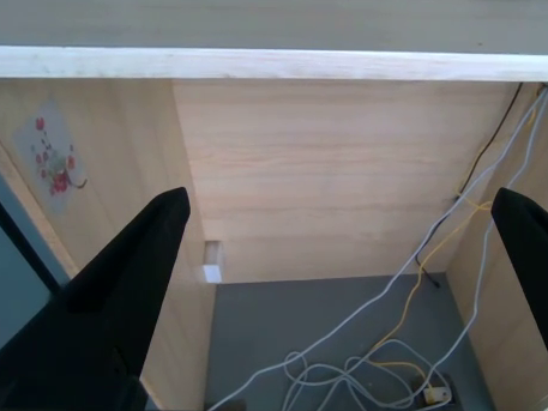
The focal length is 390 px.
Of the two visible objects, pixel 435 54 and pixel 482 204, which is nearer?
pixel 435 54

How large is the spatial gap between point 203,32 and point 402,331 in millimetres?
1020

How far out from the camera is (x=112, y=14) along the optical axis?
0.897 ft

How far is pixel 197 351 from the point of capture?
920 mm

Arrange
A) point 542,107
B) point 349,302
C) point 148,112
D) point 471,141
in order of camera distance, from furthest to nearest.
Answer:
point 349,302 → point 471,141 → point 542,107 → point 148,112

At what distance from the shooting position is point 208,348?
1.040 metres

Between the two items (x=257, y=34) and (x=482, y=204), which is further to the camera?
(x=482, y=204)

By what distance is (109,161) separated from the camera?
1.628ft

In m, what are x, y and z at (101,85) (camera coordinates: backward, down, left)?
(-0.484, -0.137, 0.198)

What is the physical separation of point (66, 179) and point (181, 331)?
466mm

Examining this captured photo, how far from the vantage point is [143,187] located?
0.590 m

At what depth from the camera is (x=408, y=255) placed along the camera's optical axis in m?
1.128

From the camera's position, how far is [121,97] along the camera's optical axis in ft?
1.740

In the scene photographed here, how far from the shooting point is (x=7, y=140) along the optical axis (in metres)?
0.347

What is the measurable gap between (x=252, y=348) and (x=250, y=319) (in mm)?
80

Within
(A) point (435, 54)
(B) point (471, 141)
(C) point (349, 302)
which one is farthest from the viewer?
(C) point (349, 302)

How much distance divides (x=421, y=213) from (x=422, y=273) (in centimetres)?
26.4

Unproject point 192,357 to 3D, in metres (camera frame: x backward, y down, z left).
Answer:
(-0.881, 0.336, 0.177)

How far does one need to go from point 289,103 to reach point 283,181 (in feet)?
0.652

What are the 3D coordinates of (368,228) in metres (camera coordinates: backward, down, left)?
(-1.037, 0.064, -0.252)

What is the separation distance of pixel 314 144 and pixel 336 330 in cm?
53.5

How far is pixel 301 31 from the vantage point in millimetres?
254

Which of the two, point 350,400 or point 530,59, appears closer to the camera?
point 530,59
